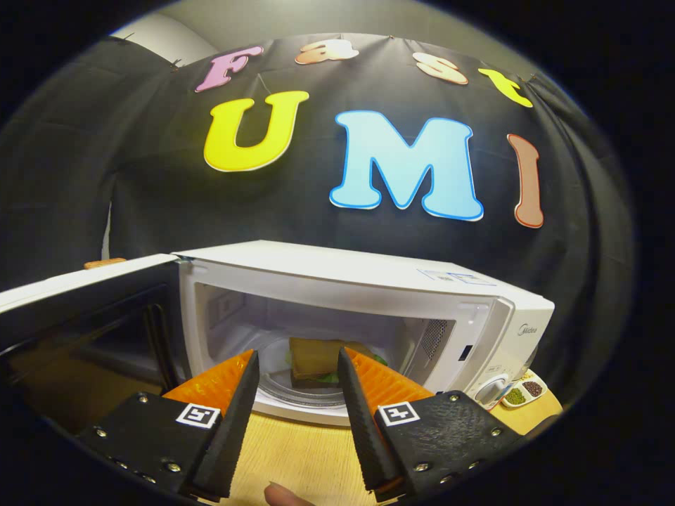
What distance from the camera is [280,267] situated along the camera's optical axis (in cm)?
20.4

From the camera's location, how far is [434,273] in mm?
265

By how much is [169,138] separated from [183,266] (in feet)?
2.19

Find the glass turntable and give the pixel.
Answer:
(291, 393)

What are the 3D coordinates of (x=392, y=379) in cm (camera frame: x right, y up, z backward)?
(3.3, -7.6, -10.3)

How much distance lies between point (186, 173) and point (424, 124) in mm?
648

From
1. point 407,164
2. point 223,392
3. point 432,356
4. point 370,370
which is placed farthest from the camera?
point 407,164

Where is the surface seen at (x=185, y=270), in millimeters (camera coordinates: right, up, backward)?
(-154, -19, -198)

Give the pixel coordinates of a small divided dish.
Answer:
(522, 393)

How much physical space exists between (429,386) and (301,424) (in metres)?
0.18

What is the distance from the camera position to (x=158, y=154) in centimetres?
51.4

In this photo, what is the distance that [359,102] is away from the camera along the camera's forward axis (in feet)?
1.53

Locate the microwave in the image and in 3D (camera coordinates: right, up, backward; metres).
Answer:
(462, 308), at (0.111, -0.053, -0.175)

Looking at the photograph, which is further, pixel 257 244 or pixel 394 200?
pixel 394 200

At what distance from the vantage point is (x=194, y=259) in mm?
197

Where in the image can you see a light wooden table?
(301, 457)

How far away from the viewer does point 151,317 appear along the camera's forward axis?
0.507 feet

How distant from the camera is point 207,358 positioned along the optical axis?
233 mm

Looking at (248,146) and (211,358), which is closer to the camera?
(211,358)

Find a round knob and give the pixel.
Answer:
[495, 389]

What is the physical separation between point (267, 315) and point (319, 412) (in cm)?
27.5

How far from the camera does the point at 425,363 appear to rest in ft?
0.70
